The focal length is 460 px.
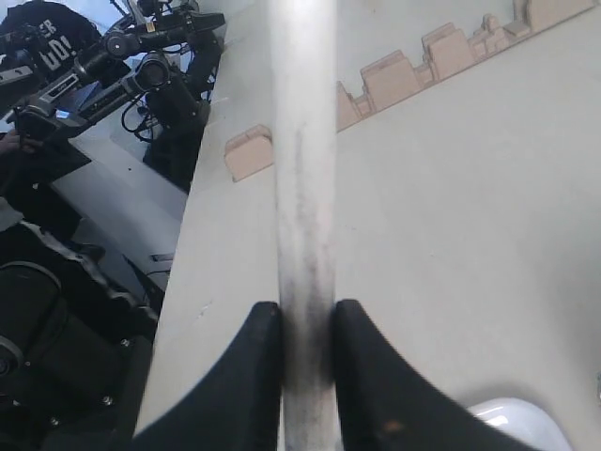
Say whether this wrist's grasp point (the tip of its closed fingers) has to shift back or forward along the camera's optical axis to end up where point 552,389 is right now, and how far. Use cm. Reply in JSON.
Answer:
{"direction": "forward", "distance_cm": 19.7}

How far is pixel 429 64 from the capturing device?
695 millimetres

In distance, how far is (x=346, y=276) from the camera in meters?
0.490

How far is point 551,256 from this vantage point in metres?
0.392

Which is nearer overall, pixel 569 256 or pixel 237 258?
pixel 569 256

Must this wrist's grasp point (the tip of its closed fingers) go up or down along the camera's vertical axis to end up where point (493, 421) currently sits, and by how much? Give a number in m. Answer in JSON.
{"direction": "down", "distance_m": 0.114}

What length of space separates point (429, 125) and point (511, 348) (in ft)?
1.139

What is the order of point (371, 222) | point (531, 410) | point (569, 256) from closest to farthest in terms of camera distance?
point (531, 410)
point (569, 256)
point (371, 222)

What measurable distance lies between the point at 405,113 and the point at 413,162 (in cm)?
12.4

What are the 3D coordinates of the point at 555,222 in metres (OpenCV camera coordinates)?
(0.227, 0.014, 0.415)

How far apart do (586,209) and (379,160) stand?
26.2cm

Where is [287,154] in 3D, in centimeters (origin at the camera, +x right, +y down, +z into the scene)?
(-0.2, -1.1, 9.5)

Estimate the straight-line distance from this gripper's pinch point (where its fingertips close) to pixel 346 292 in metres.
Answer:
0.360

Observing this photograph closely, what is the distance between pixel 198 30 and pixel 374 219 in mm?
970

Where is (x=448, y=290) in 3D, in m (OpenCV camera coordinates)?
(0.133, 0.075, 0.416)

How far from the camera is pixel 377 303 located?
444mm

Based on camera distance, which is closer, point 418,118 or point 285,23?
point 285,23

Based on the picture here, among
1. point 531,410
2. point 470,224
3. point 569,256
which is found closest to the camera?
point 531,410

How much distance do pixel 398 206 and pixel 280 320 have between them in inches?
17.37

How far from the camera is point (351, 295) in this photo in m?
0.467

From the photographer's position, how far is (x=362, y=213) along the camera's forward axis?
55.4cm

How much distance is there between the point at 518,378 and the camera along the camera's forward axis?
33.3 centimetres

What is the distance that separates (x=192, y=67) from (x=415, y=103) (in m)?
0.812

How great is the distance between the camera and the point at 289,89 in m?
0.091

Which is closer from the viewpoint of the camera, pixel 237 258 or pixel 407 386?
pixel 407 386

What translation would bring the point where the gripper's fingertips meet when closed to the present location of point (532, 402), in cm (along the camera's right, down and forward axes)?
(15.7, 9.9, 19.8)

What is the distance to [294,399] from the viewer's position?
109 millimetres
